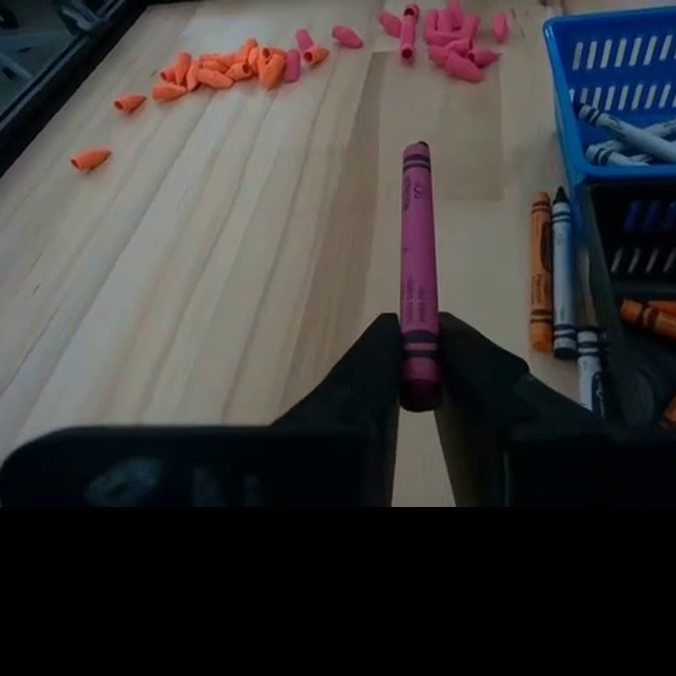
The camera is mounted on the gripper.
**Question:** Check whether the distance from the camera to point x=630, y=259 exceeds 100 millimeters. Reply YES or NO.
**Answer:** YES.

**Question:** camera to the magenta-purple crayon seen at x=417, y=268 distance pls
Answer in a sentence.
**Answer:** From the lens, the magenta-purple crayon seen at x=417, y=268 is about 103 millimeters away.

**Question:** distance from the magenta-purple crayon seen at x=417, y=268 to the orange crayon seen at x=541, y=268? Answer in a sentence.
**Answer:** Measured in 3D, the distance from the magenta-purple crayon seen at x=417, y=268 to the orange crayon seen at x=541, y=268 is 114 millimeters.

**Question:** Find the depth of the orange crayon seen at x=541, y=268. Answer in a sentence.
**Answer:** From the viewpoint of this photo, the orange crayon seen at x=541, y=268 is 192 millimeters away.

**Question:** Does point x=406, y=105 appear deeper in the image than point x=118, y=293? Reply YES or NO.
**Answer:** YES.

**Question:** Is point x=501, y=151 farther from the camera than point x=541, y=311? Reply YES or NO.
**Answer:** YES.

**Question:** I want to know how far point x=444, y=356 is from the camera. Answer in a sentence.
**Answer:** The camera depth at point x=444, y=356 is 86 millimeters.

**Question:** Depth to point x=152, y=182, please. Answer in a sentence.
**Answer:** The distance between the lens and point x=152, y=182 is 301 millimeters.

